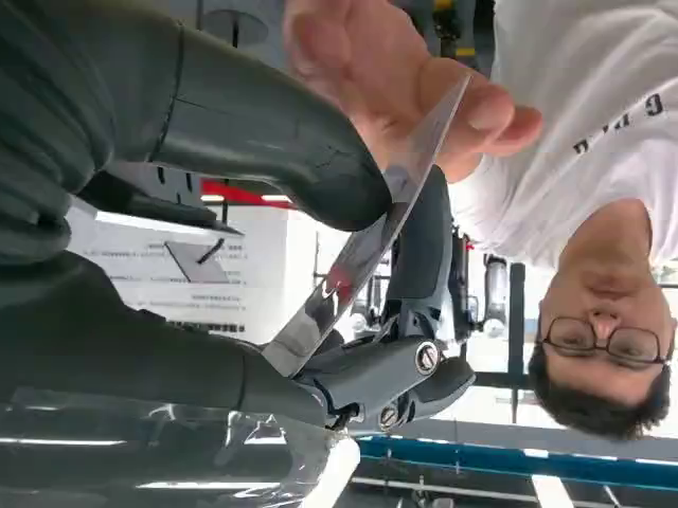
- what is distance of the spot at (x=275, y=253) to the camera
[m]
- 5.23 meters
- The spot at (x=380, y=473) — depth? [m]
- 3.86 meters
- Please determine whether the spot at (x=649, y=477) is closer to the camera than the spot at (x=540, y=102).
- No
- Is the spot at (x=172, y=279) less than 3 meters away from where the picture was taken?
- No
